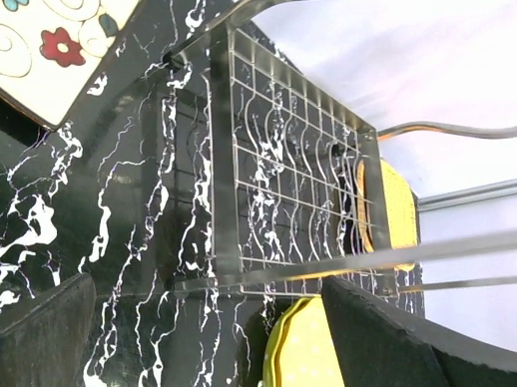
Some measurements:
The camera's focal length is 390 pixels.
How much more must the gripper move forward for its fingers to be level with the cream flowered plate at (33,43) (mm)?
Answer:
240 mm
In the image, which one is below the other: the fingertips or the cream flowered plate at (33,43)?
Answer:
the fingertips
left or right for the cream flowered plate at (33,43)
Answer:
left
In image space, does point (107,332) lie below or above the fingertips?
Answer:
below
